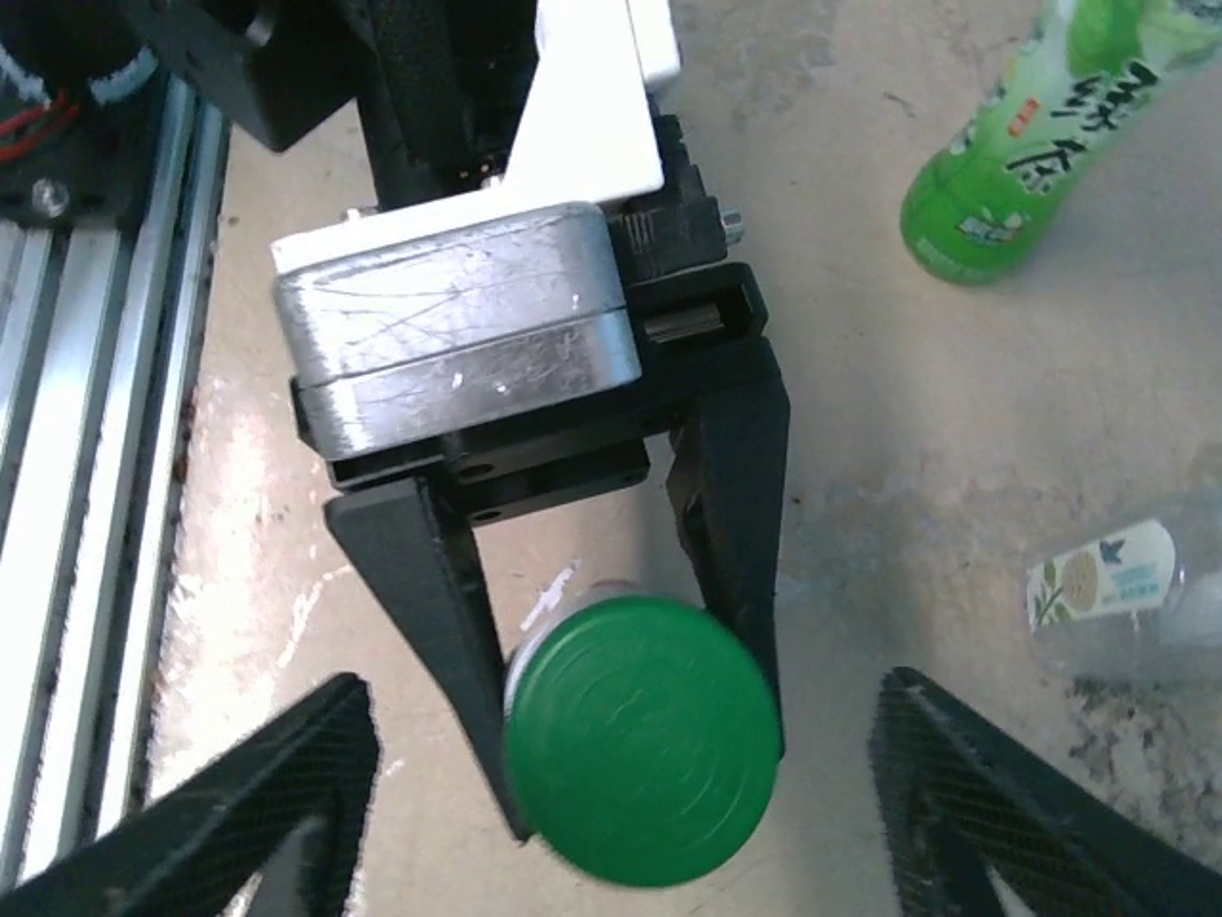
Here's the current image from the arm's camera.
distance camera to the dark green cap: 4 inches
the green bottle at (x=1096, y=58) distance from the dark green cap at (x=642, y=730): 12 inches
